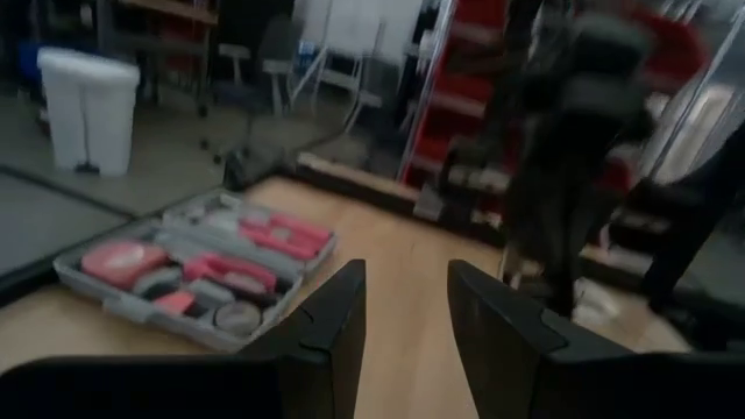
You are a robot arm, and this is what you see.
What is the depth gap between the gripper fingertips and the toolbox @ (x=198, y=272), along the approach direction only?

The toolbox @ (x=198, y=272): 24 cm.

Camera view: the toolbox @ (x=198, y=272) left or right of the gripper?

My answer: left.

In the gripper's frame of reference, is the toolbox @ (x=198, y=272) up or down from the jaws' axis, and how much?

You'd move 13 cm down.

